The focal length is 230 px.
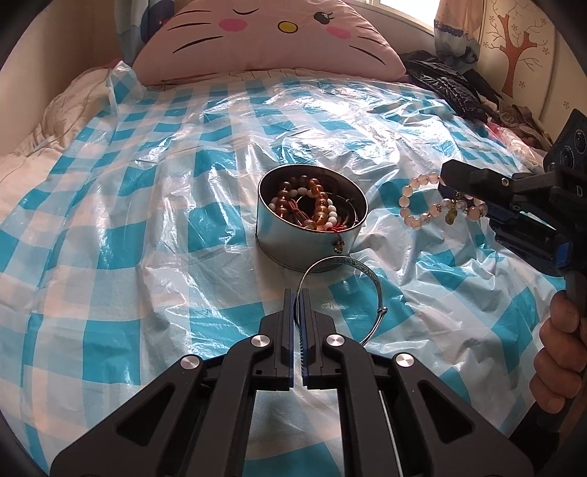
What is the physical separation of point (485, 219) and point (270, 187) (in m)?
0.308

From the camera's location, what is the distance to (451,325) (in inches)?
5.46

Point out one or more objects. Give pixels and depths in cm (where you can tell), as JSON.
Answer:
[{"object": "crinkled blue-and-white check plastic sheet", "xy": [147, 220], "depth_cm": 20.4}, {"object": "pale pink bead bracelet", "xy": [405, 201]}, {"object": "thin silver bangle", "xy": [345, 261]}, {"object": "pink cat-face pillow", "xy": [264, 37]}, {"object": "round metal tin", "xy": [294, 239], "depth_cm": 17.1}]

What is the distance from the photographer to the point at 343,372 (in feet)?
0.202

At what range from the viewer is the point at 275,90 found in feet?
1.802

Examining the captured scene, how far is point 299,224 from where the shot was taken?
192mm

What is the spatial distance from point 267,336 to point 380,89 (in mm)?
847

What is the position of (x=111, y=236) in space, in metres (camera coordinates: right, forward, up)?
(-0.193, 0.187, 0.003)

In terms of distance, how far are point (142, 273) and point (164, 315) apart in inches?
2.14

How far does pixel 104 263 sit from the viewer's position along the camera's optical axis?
16.6cm

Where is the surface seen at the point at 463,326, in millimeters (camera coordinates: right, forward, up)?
(141, 135, -72)

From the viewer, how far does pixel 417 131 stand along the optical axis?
43.6 centimetres

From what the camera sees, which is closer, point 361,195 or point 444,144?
point 361,195

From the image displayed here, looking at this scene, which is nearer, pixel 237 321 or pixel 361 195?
pixel 237 321

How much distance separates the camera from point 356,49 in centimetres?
61.0

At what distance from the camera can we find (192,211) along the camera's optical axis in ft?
0.695

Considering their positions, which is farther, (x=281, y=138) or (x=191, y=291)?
(x=281, y=138)

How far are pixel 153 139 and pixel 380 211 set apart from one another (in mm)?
398
